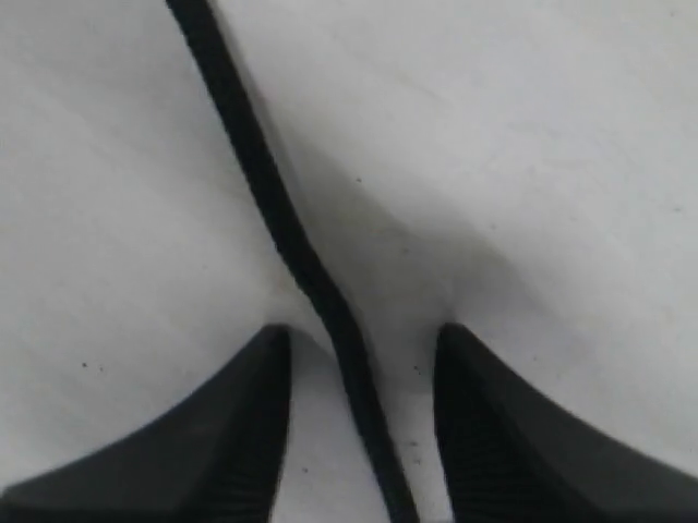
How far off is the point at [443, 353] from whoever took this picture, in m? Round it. Approximately 0.12 m
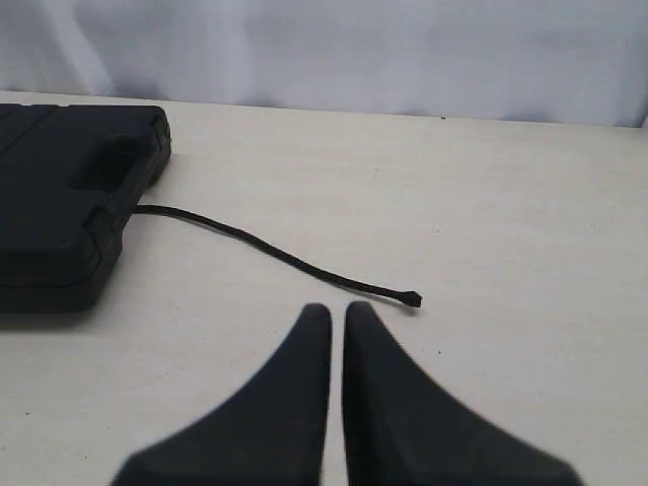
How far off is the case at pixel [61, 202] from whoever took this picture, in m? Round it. Approximately 0.37 m
